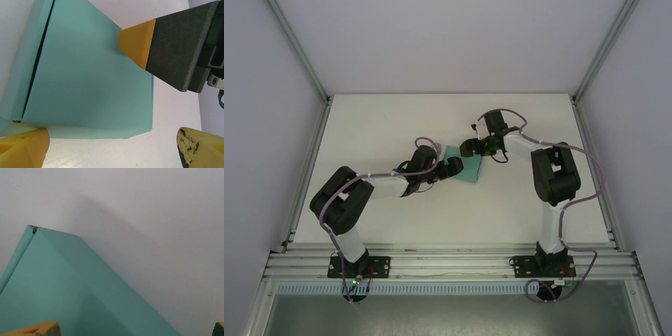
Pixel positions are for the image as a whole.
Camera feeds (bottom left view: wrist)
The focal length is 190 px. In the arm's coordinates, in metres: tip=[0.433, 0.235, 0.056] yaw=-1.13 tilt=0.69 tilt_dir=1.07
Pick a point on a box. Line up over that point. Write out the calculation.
Box: pixel (75, 315)
Spot straight below the gripper: (136, 333)
Offset right in the image ≈ -0.035 m
Offset up in the image ≈ 0.008 m
Image right, in the arm's axes = (cos(yaw), sin(yaw)) = (cos(-1.13), sin(-1.13)) = (0.427, -0.904)
Image up, in the arm's axes = (-sin(yaw), cos(yaw)) = (0.904, 0.427)
Move = offset right · image right + offset up · image up = -0.035 · (0.427, -0.904) + 0.008 · (0.904, 0.427) = (-0.008, 0.035) m
Goal = tip + move = (0.433, 0.235) + (-0.008, 0.035) = (0.425, 0.270) m
Length of the move = √((-0.008)² + 0.035²) = 0.036 m
Lined up before moving (within 0.02 m)? 0.036 ≥ 0.02, so no
